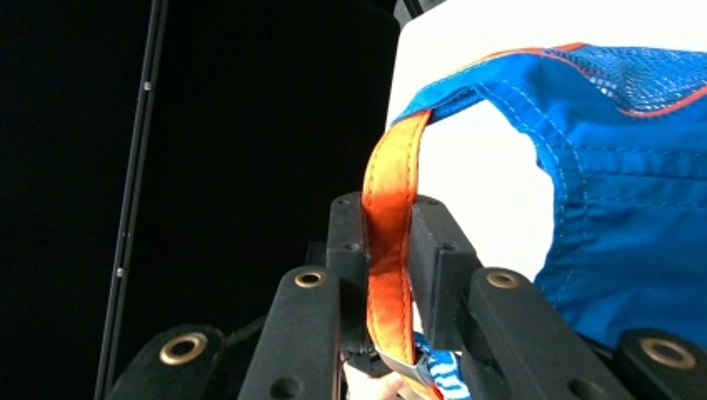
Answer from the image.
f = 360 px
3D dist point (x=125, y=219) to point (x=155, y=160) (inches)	7.2
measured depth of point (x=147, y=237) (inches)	41.6
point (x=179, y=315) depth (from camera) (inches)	44.4
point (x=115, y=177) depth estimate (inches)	39.4
